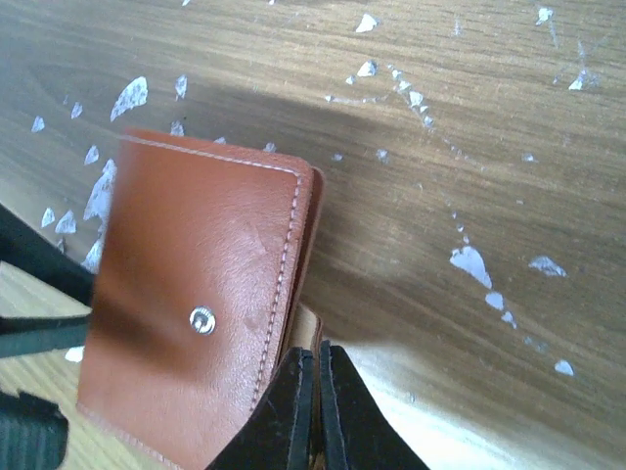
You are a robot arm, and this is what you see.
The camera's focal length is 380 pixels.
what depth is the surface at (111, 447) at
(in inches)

7.0

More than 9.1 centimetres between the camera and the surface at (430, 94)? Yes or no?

yes

